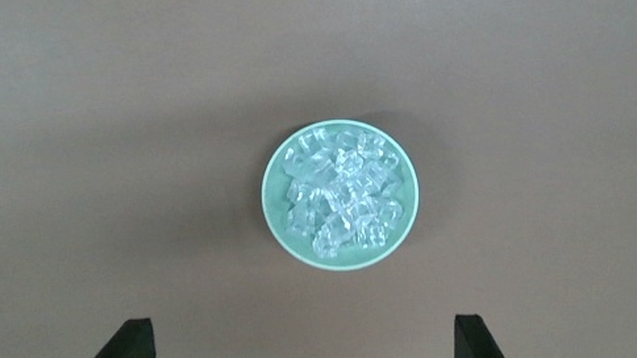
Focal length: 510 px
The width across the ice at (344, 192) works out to 9.7 centimetres.
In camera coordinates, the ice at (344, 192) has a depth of 44.5 centimetres.
